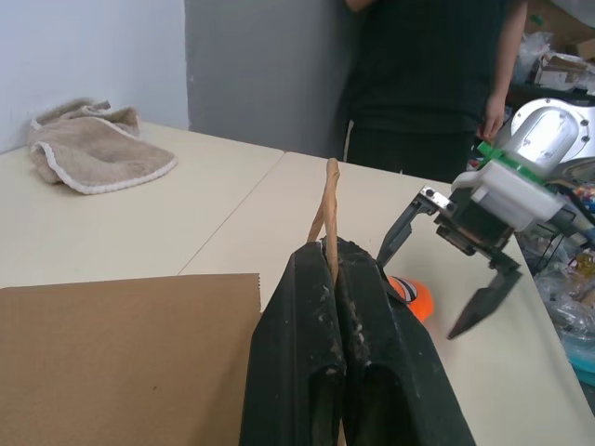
Operator: Estimate the distance from the camera to the spot at pixel <66, 129>. Measure in m.
Robot: 0.623 m.
Operator: Tell me the distance between the camera and the spot at pixel <537, 116>. Measure in m.
Robot: 0.271 m.
Operator: How far does the spot at pixel <109, 148> lie from the point of view of this shot, in m?
Robot: 0.636 m.
Operator: Of the spot at pixel <388, 258> and the spot at pixel <66, 204>, which is a longer way from the camera?
Robot: The spot at pixel <66, 204>.
Operator: Of the spot at pixel <91, 188> and the spot at pixel <65, 113>, which is a longer way from the camera?
Robot: The spot at pixel <65, 113>.
